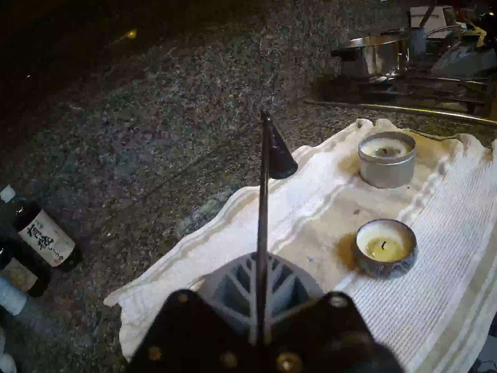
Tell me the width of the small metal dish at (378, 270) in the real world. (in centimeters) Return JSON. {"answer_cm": 6.1}
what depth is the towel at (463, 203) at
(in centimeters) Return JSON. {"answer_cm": 24.4}
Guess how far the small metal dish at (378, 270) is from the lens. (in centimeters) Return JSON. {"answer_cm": 19.7}
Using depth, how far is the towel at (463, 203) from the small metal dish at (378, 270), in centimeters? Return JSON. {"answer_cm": 16.4}
